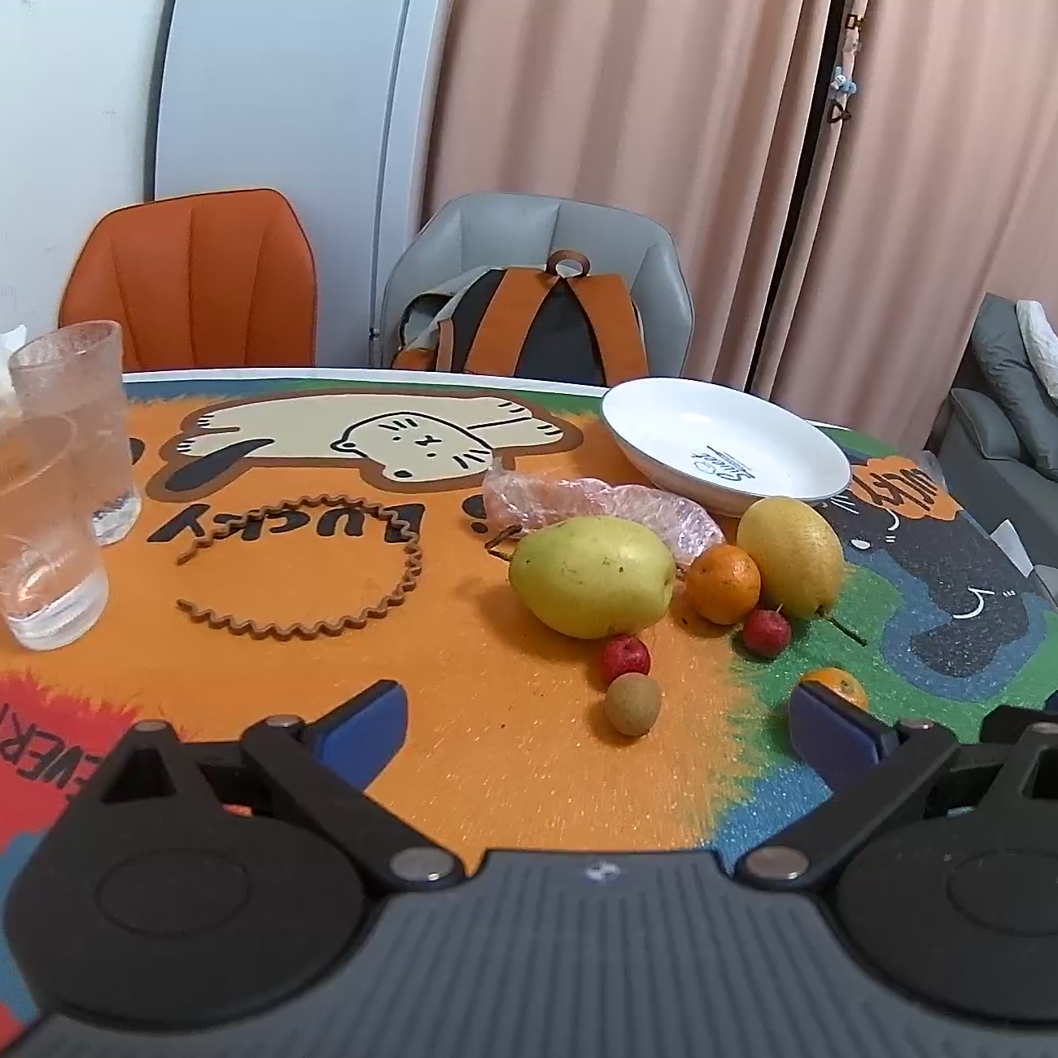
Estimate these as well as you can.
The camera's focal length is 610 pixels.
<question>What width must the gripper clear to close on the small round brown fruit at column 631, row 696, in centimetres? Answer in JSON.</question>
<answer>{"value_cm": 2.4}</answer>
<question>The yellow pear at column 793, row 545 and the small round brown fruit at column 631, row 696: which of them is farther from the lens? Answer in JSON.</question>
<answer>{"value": "yellow pear"}</answer>
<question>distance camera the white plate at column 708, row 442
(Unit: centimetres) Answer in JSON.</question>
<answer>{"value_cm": 51.6}</answer>
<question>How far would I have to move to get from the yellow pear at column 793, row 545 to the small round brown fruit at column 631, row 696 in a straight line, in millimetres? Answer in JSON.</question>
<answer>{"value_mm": 133}</answer>
